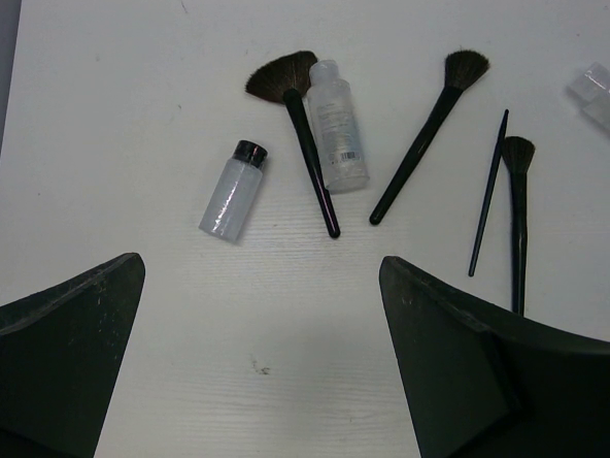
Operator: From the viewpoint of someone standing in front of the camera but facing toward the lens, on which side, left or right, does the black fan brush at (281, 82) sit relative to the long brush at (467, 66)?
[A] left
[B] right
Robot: [B]
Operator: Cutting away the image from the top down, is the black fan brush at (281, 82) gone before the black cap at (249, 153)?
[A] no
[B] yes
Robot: [B]
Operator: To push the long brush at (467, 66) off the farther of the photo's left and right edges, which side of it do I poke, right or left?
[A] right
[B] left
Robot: [A]
